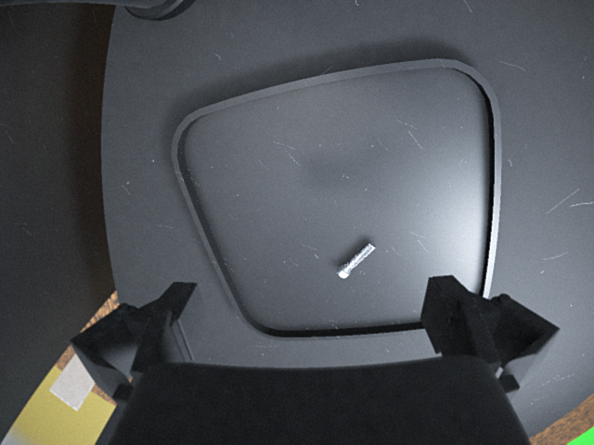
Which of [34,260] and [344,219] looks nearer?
[344,219]

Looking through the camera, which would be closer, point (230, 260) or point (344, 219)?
point (344, 219)

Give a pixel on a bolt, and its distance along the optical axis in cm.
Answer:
(355, 260), 28.3 cm

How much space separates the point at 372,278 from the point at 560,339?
13.24 inches

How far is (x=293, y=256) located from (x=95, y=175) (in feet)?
1.726

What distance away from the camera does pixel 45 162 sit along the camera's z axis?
39.6cm

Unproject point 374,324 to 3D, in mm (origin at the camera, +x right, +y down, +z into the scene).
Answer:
(91, 121, 333)

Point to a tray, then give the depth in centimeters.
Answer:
(344, 194), 26.3 centimeters

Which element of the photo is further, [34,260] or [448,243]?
[34,260]

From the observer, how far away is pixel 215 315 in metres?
0.386

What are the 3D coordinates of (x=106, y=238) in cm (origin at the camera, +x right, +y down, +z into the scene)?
(-49.2, 4.1, 66.6)

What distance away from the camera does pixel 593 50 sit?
5.57 inches

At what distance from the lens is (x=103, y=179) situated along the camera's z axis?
1.031ft

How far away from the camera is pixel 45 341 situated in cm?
47.4

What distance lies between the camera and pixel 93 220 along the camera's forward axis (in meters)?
0.593

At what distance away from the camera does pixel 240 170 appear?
27.1cm

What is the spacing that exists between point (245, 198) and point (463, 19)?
25.2cm

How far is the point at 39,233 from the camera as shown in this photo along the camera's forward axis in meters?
0.425

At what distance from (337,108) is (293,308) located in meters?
0.228
